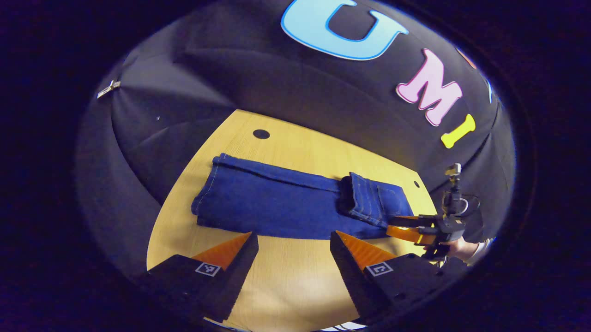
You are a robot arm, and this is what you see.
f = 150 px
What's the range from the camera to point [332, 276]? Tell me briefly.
Estimated at 211 mm.
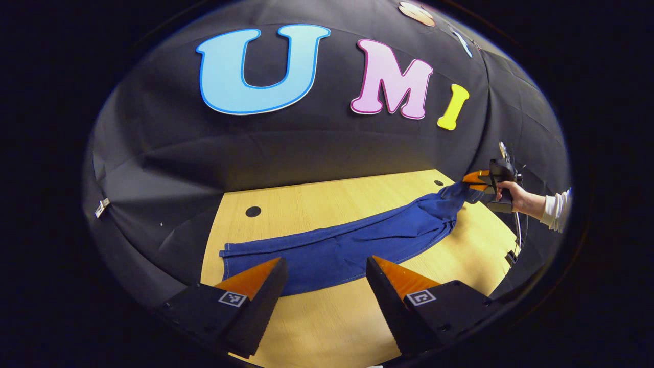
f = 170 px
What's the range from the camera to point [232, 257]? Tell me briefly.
Estimated at 332 mm.
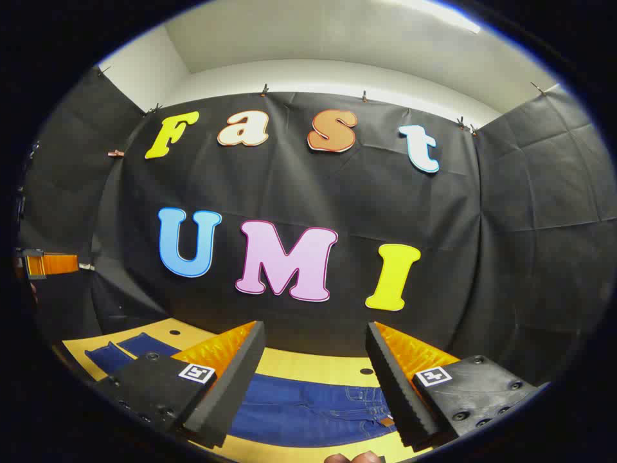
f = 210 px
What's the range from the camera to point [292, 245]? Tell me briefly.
Estimated at 718 mm.
